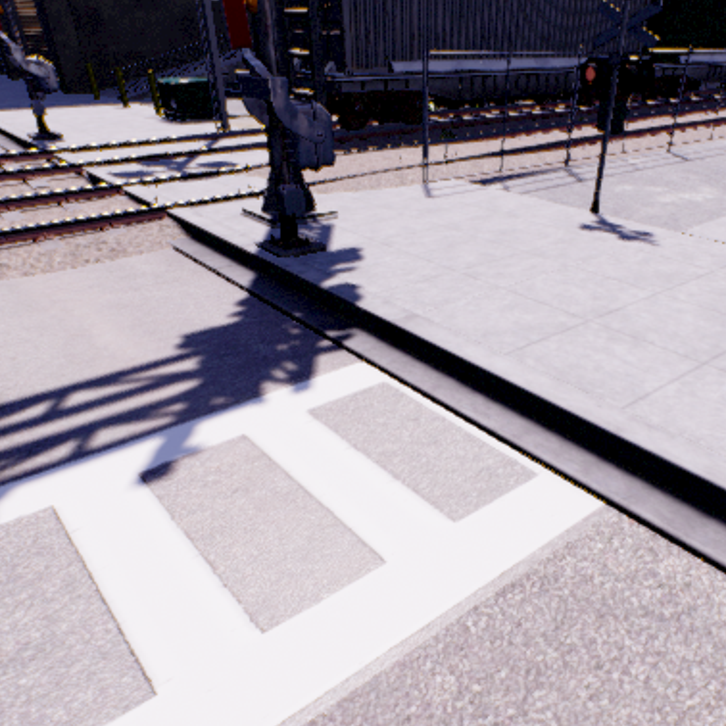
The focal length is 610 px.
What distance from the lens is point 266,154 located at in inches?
602

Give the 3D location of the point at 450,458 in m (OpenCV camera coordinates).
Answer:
(0.67, 0.74, 4.56)

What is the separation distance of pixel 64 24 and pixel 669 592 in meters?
31.8

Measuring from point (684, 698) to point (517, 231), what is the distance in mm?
7419

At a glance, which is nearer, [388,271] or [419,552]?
[419,552]

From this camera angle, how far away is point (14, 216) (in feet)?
35.8

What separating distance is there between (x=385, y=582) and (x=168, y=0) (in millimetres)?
32826

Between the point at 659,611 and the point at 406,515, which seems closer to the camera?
the point at 659,611

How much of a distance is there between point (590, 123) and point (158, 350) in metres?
16.9

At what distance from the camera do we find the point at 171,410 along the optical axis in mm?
5410

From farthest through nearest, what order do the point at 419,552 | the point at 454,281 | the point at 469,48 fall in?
the point at 469,48 > the point at 454,281 > the point at 419,552

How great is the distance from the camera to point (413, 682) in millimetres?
2846

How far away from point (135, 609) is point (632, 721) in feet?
8.79

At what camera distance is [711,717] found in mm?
2538

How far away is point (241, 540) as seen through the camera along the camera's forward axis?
12.7ft

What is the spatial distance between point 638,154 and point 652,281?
33.0ft

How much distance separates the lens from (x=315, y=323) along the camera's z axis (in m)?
6.80

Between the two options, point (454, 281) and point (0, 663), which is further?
point (454, 281)

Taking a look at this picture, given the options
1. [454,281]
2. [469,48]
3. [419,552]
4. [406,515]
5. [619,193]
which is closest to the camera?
[419,552]

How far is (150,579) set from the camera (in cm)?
362

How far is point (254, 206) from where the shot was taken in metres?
10.3

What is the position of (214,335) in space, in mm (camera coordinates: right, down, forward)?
(-1526, -236, 6796)

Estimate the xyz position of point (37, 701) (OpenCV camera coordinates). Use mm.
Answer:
(-1552, 1641, 2932)
